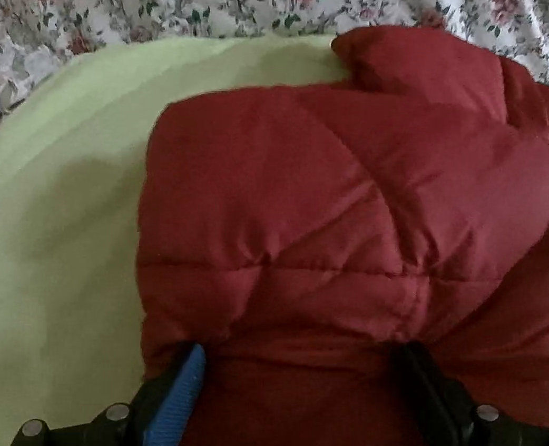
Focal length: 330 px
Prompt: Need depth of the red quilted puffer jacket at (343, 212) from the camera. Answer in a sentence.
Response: The estimated depth of the red quilted puffer jacket at (343, 212) from the camera is 10.0 centimetres.

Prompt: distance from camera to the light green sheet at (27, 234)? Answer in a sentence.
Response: The z-distance from the camera to the light green sheet at (27, 234) is 18.3 centimetres.

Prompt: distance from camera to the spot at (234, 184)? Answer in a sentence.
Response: From where the picture was taken, the spot at (234, 184) is about 10.6 centimetres away.

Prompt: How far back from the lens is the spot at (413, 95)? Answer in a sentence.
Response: In this image, the depth of the spot at (413, 95) is roughly 18.7 centimetres.

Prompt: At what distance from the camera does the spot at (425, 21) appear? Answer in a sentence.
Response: The spot at (425, 21) lies at roughly 26.1 centimetres from the camera.

